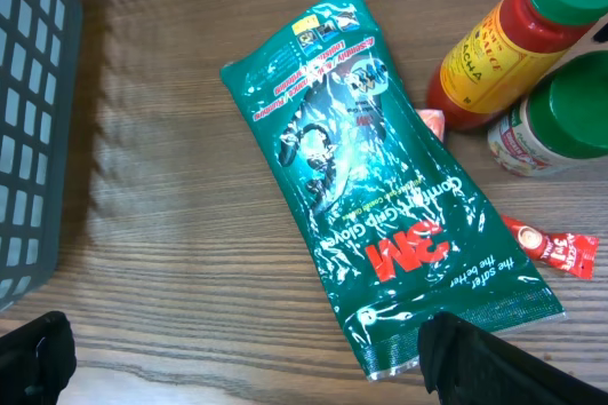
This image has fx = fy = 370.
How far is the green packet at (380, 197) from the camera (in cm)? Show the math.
True span ≈ 12.6 cm
Edge pixels: (308, 245), (448, 153)
Apparent span = √((448 - 308)² + (245 - 153)²) = 168 px
Depth = focal length · true span / apparent span = 370 · 12.6 / 168 = 27.8 cm
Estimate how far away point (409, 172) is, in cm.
27.6
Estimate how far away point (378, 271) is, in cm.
28.3
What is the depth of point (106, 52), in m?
0.383
